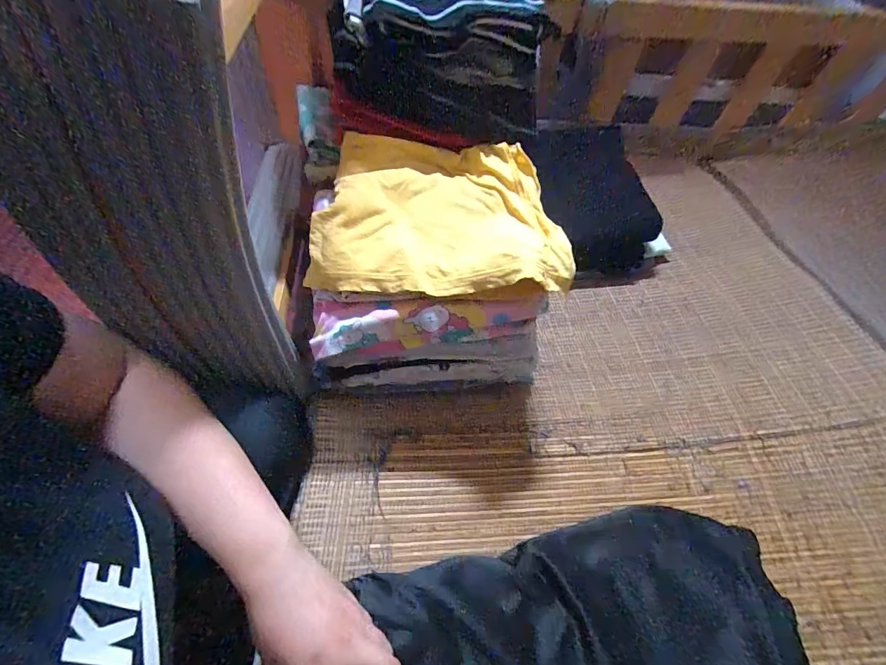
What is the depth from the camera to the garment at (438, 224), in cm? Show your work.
Opposite edges: (310, 226), (571, 245)
Real size across the view ≈ 27.4 cm
Apparent size = √((571 − 310)² + (245 − 226)²) = 262 px
Focal length ≈ 400 px
Distance = focal length × real size / apparent size = 400 × 27.4 / 262 = 41.8 cm
